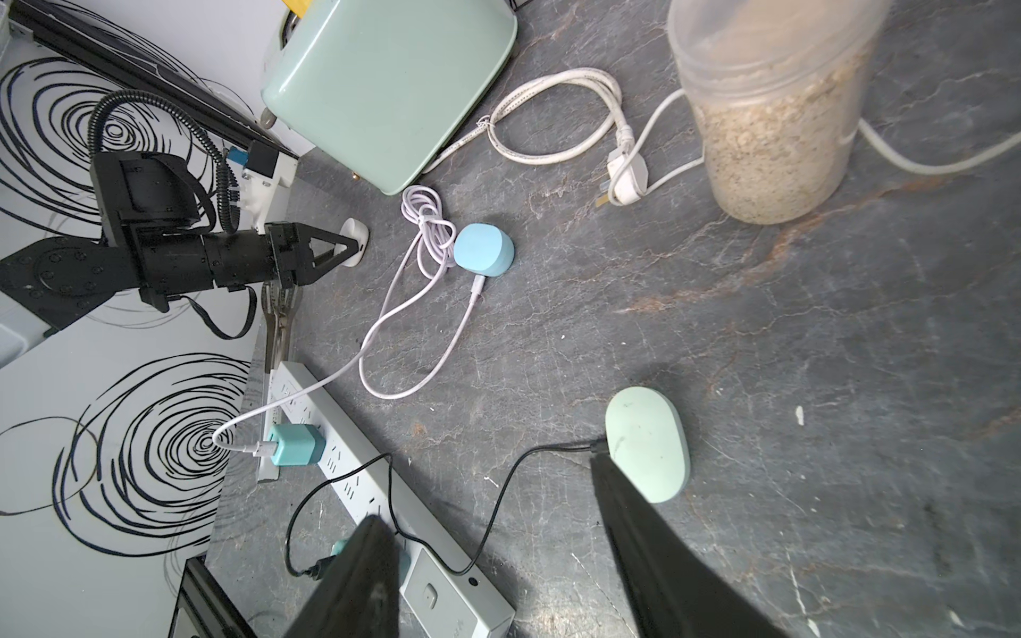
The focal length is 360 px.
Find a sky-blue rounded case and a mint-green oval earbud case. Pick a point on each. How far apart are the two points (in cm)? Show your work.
Sky-blue rounded case: at (483, 248), depth ≈ 33.4 cm
Mint-green oval earbud case: at (646, 450), depth ≈ 21.7 cm
Difference across the image ≈ 17.1 cm
Depth difference = 33.4 − 21.7 = 11.7 cm
Straight-line distance = √(difference across the image² + depth difference²) = √(17.1² + 11.7²) = 20.7 cm
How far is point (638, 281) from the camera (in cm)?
28.2
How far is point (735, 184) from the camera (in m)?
0.194
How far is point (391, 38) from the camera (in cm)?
33.4
